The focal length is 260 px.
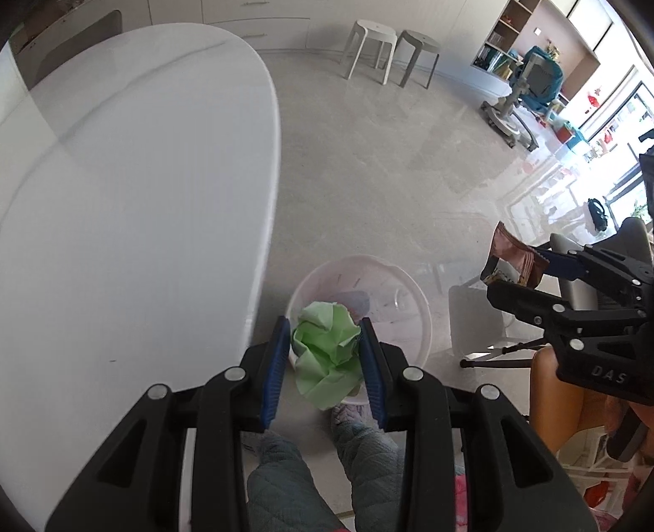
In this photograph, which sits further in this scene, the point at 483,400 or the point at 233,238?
the point at 233,238

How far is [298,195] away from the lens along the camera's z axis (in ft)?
3.49

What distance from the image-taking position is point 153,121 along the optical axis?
212 millimetres

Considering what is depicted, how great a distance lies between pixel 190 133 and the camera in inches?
8.34

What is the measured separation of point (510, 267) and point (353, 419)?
0.78 meters

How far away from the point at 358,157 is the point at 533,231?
4.342 feet

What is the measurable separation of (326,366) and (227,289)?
0.10 meters

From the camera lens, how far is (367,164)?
119.8 centimetres

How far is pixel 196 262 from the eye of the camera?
6.84 inches

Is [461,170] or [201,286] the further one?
[461,170]

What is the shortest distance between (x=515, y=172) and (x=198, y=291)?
7.316 feet

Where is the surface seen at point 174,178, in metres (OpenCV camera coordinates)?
(-0.135, -0.078, 0.193)

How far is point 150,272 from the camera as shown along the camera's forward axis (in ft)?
0.54

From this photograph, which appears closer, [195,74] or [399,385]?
[399,385]

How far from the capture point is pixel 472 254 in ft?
3.77

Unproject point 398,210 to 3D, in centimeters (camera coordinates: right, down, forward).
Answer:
(32.6, -25.2, 113.7)

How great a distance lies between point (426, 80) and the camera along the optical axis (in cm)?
171.8

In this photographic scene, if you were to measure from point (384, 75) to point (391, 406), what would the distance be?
2.01m

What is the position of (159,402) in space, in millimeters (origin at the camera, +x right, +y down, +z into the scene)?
(-49, 40, 56)

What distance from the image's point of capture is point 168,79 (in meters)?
0.24

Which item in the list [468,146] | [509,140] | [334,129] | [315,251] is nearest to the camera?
[315,251]

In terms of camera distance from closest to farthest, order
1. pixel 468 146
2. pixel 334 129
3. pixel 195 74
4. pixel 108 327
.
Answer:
1. pixel 108 327
2. pixel 195 74
3. pixel 334 129
4. pixel 468 146
